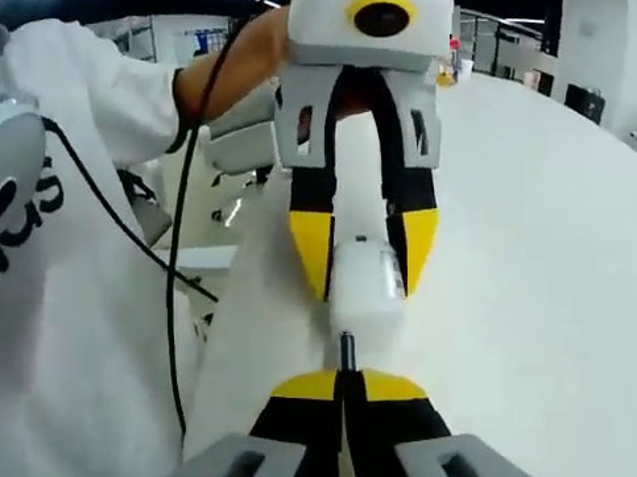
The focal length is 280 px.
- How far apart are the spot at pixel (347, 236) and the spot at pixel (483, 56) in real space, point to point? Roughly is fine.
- 640 cm or so.
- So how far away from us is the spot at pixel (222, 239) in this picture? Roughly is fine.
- 136 cm.
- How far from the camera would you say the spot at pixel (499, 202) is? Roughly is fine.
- That's 24 cm.
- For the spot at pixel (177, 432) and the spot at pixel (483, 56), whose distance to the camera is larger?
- It would be the spot at pixel (483, 56).
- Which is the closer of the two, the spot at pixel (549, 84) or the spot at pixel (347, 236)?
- It looks like the spot at pixel (347, 236) is nearer.
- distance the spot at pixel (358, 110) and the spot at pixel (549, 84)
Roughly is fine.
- I get 371 cm.
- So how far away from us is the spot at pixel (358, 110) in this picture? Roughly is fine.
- Around 17 cm.
